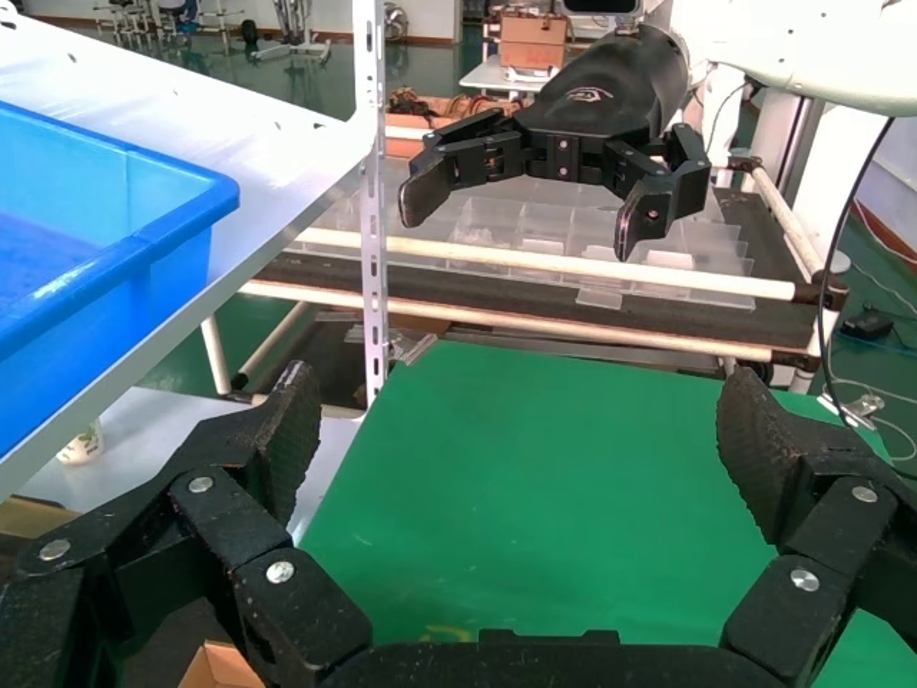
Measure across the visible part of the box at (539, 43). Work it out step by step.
Physical span ≈ 43.3 cm
Opposite edges: (500, 42), (565, 44)
Apparent span = sqrt((565 - 500)^2 + (44 - 42)^2) = 65 px
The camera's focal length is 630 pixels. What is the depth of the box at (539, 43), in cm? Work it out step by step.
Distance = focal length * physical span / apparent span = 630 * 43.3 / 65 = 419.7 cm
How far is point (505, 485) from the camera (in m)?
0.655
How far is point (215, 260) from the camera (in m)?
0.421
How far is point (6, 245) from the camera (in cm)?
37.2
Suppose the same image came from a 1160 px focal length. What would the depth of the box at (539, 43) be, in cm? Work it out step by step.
Distance = focal length * physical span / apparent span = 1160 * 43.3 / 65 = 772.7 cm
